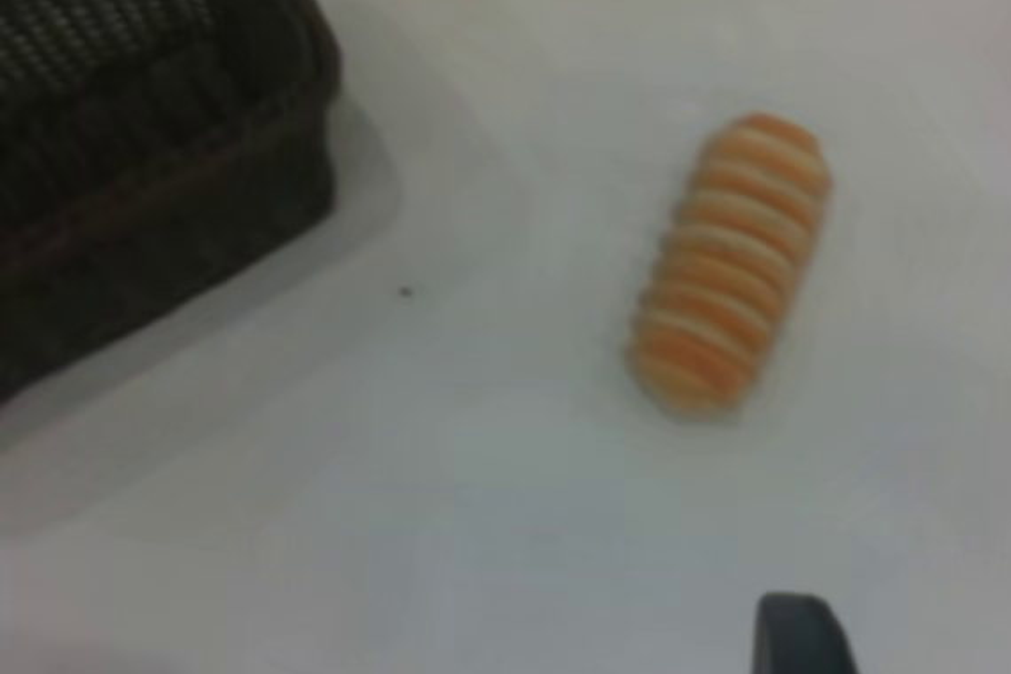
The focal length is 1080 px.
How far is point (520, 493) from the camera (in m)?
0.475
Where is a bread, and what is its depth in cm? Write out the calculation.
Location: (731, 261)
Edges: (663, 237), (796, 292)
Size in the image = sqrt((796 - 663)**2 + (292 - 237)**2) = 144 px
Actual size ~ 6.3 cm
Depth = focal length * actual size / size in the image = 1080 * 6.3 / 144 = 47.2 cm
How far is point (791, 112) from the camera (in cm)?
54.6
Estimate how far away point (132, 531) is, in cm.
48.7
